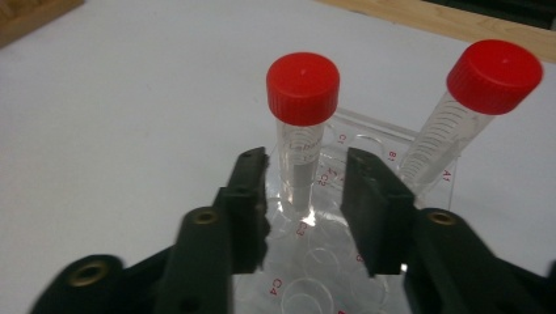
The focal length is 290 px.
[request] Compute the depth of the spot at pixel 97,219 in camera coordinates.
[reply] As far as I can tell, the spot at pixel 97,219 is 0.193 meters from the camera.
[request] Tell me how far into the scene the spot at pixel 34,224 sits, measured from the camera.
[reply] The z-distance from the camera to the spot at pixel 34,224 is 0.192 meters.
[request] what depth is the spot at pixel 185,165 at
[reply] The depth at the spot at pixel 185,165 is 0.215 meters.
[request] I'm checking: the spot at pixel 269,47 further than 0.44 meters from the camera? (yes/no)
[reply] no
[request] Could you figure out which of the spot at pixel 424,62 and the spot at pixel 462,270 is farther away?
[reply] Checking the spot at pixel 424,62 against the spot at pixel 462,270, the farther from the camera turns out to be the spot at pixel 424,62.
